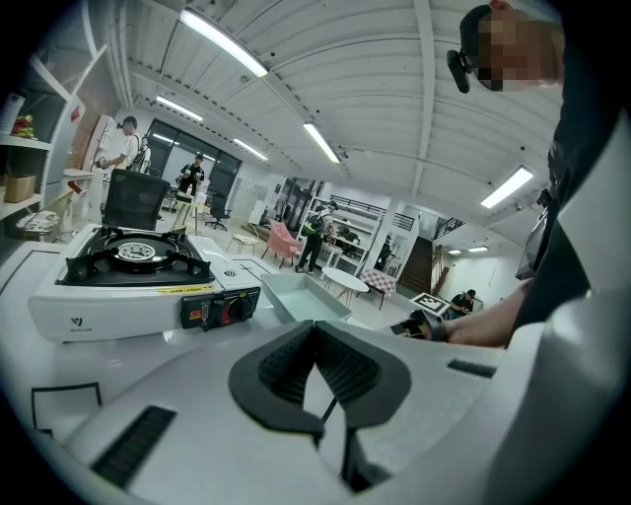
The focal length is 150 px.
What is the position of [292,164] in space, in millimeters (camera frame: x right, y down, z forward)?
(-742, -2918, 4587)

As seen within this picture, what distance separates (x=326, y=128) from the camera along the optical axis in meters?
2.380

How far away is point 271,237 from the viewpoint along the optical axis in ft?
9.786

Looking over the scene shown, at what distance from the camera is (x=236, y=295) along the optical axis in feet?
0.735

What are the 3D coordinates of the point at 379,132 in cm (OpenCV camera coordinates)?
(107.2, -195.9, 197.4)

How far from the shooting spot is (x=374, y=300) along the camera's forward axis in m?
3.082

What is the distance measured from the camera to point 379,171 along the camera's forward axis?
10.464 feet

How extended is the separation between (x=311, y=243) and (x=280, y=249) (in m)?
0.725

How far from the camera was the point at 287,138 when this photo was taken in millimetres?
3133

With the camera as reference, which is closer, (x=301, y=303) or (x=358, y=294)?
(x=301, y=303)

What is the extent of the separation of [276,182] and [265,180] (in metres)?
0.406

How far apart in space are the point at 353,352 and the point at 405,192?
4.403 meters

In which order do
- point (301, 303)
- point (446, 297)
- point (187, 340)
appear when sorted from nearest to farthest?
point (187, 340) < point (301, 303) < point (446, 297)

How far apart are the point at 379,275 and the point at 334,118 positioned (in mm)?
3037

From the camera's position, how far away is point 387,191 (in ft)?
11.865

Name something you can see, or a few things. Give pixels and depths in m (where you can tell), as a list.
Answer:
- stove [119, 271]
- pan [301, 297]: 0.409 m

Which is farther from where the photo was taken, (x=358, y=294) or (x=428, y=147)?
(x=358, y=294)

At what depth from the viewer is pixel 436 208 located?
10.029ft
